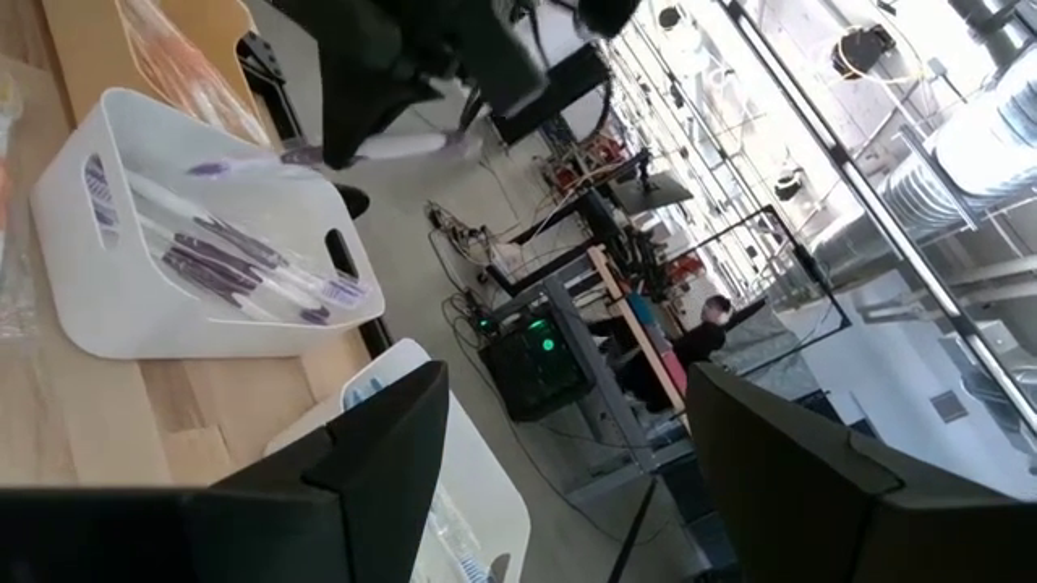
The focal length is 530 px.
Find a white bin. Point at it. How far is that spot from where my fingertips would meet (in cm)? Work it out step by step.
Where the fingertips would meet: at (567, 383), depth ~ 10.9 cm
White bin: at (135, 314), depth ~ 27.4 cm
Ahead = object depth - fingertip depth = 27.4 - 10.9 = 16.5 cm
Right of the fingertips ~ -21.0 cm
Down from the fingertips ~ -0.7 cm
Distance = sqrt(ahead**2 + right**2 + down**2) = sqrt(16.5**2 + (-21.0)**2 + (-0.7)**2) = 26.7 cm
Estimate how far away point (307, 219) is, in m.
0.451
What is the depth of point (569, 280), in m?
3.408
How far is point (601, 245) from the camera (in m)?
3.273
